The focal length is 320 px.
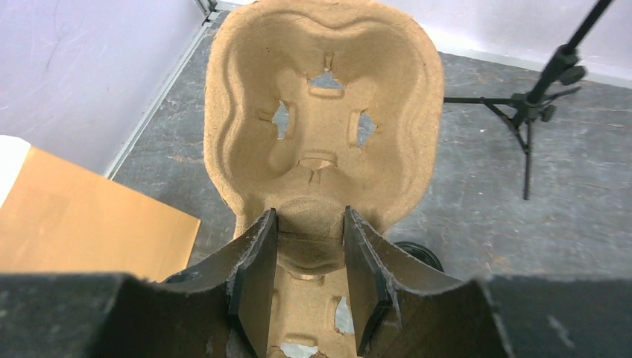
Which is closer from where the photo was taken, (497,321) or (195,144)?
(497,321)

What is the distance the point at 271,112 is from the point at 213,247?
0.376 m

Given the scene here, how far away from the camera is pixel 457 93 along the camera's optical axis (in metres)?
0.500

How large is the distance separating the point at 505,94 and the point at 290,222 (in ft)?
1.558

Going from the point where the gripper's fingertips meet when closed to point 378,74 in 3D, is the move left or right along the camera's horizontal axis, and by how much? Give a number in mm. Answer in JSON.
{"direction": "right", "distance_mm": 34}

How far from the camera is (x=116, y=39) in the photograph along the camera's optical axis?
58.3 centimetres

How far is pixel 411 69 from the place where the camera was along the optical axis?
0.472 ft

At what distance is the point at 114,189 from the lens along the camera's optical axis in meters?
0.345

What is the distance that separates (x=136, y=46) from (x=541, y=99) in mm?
684

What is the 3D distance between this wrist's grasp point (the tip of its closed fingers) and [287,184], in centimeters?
2.4

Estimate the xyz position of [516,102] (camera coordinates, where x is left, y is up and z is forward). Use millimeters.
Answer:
(-258, 99, 409)

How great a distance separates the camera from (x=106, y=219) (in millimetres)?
340

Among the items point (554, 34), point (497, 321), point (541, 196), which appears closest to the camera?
point (497, 321)

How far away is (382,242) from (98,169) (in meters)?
0.694

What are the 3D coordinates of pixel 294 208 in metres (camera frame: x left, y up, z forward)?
(0.009, -0.013, 0.146)

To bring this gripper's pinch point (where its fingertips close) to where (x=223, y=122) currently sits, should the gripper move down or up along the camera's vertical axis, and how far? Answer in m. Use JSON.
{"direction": "up", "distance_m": 0.042}

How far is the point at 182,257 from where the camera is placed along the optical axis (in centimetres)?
48.2

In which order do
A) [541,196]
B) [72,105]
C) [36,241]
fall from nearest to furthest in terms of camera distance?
[36,241], [541,196], [72,105]

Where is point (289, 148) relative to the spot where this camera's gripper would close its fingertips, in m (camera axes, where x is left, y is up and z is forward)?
(0.013, 0.034, 0.033)

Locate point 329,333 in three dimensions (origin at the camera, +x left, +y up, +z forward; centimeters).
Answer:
(-0.9, -9.0, 18.9)

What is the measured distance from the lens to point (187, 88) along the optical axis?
62.4 centimetres

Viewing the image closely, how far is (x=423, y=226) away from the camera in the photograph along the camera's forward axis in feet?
1.442

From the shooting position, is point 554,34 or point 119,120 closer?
point 554,34

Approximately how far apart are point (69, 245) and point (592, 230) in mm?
586

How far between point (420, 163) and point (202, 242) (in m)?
0.432

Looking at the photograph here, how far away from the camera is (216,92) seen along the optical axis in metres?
0.141

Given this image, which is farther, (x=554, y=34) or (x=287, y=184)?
(x=554, y=34)
